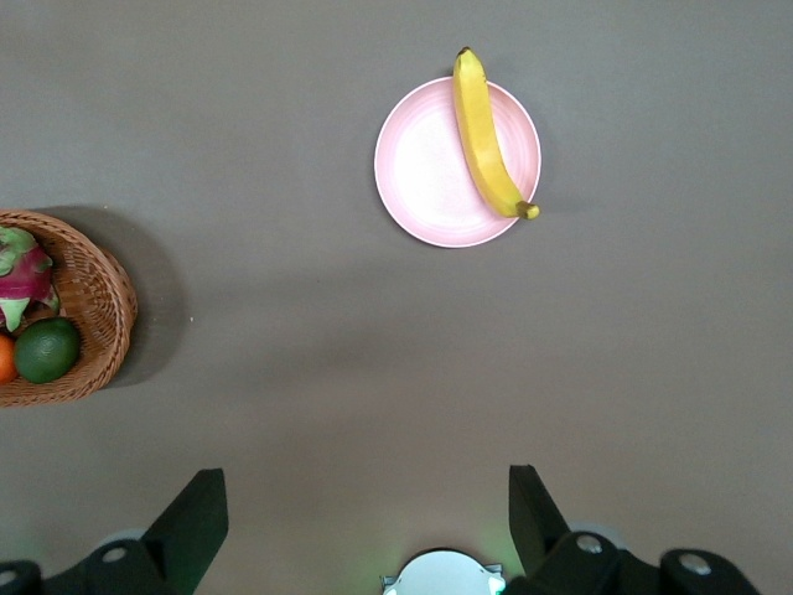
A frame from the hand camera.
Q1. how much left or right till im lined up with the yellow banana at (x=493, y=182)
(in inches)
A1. My estimate is 4.8 in right.

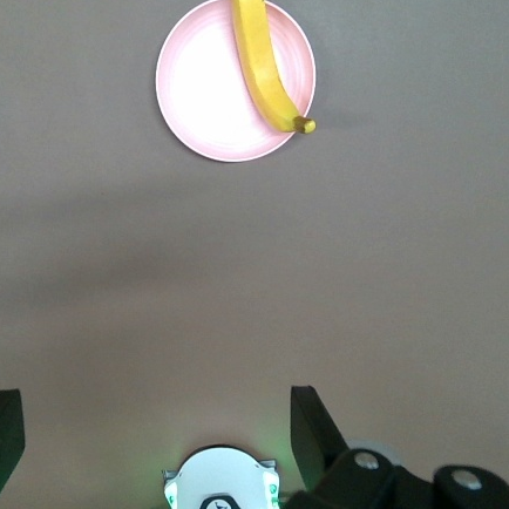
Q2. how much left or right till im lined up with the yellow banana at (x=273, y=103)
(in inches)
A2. My estimate is 4.6 in right.

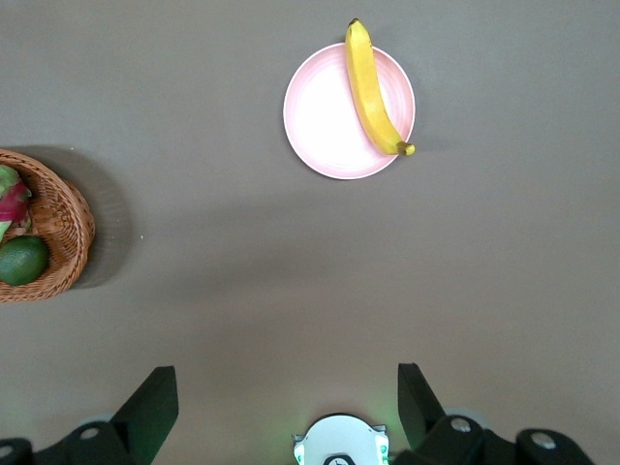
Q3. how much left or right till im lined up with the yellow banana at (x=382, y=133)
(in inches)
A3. My estimate is 4.5 in right.

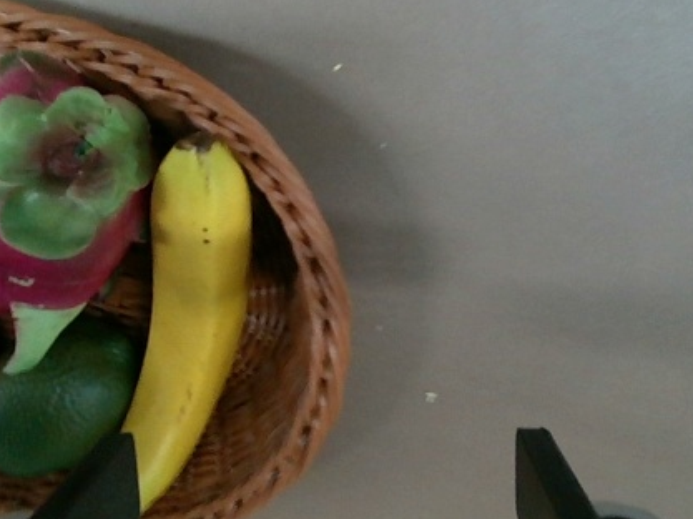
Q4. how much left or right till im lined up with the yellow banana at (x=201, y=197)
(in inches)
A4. My estimate is 1.8 in left.

